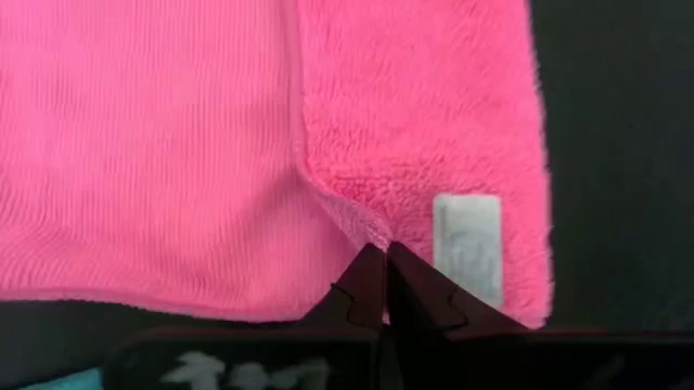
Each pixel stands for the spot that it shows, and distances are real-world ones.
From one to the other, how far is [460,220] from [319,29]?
3.28 inches

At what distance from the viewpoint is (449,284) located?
0.075 meters

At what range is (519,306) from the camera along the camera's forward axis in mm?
116

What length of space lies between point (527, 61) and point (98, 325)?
18.7 cm

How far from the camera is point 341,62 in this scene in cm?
12.6

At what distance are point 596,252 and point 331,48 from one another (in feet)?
0.390

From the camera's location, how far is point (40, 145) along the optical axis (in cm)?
12.5

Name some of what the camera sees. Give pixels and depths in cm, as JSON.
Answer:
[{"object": "white care label", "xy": [466, 248], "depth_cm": 11.3}]

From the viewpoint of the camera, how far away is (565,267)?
0.121 m

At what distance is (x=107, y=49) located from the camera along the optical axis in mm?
127

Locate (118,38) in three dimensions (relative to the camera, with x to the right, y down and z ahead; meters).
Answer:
(-0.084, -0.058, 0.128)

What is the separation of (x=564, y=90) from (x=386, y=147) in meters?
0.070

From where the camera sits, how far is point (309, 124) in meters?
0.123

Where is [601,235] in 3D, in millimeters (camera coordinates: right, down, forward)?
(90, 14, 123)

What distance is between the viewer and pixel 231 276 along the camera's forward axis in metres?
0.122
